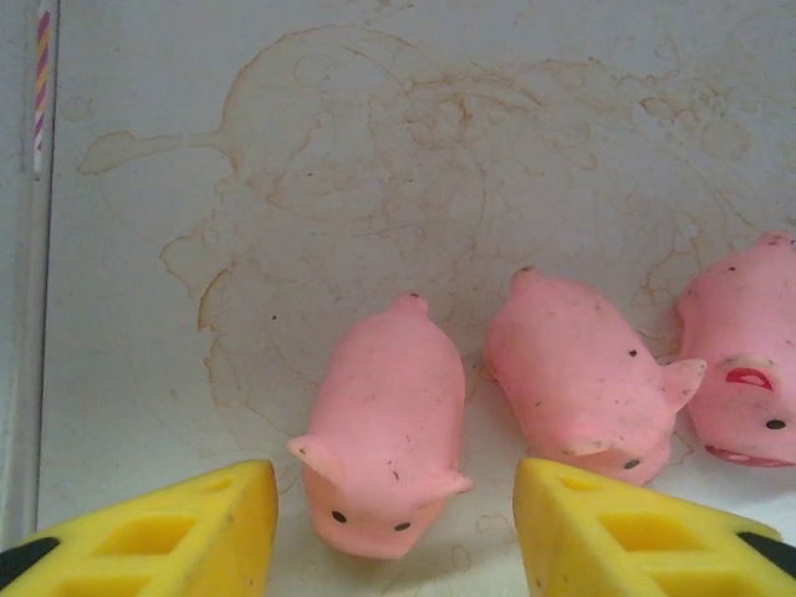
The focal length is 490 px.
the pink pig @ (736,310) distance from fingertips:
79 millimeters
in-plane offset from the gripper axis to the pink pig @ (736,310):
71 millimeters to the right, 26 millimeters up
